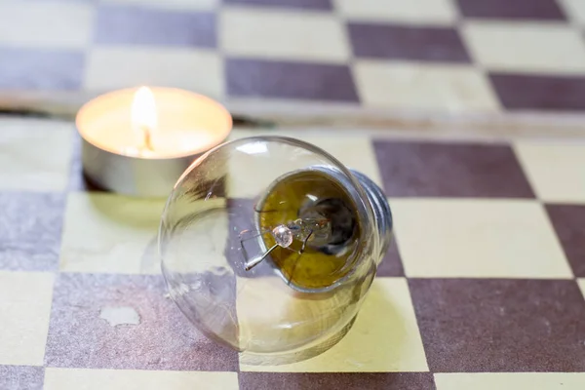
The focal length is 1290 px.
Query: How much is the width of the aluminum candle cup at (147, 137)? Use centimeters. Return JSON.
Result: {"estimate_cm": 4.1}
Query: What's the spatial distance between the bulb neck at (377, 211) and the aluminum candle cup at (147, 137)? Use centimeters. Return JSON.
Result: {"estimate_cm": 7.1}
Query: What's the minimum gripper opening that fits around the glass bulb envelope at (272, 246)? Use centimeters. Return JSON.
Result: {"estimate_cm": 5.3}
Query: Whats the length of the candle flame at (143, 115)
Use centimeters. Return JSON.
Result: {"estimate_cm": 1.6}
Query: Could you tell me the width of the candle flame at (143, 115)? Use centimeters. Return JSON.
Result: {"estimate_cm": 0.7}
